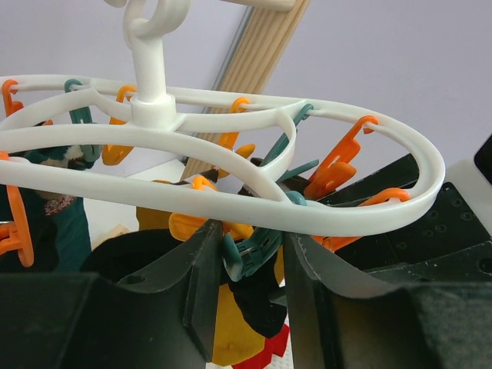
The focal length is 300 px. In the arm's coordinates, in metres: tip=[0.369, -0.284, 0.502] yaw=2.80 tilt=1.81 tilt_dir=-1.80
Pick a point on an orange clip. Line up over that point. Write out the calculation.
Orange clip: at (14, 234)
Going straight down, the gripper lands at: (251, 223)
Offset right in the picture ≈ -0.110 m
Offset up in the picture ≈ 0.000 m
Picture right, in the arm's axes = (cos(yaw), sin(yaw)) = (cos(2.80), sin(2.80)) = (-0.942, 0.335)
Picture up, in the arm's axes = (-sin(yaw), cos(yaw)) = (-0.335, -0.942)
Move = offset right × picture right + offset up × picture up = -0.110 × (-0.942, 0.335) + 0.000 × (-0.335, -0.942) = (0.104, -0.037) m
Target = tip + move = (0.369, -0.284) + (0.104, -0.037) = (0.473, -0.321) m
Distance to move = √(0.104² + (-0.037)²) = 0.110 m
Lined up to begin with (within 0.02 m)? 0.110 ≥ 0.02, so no
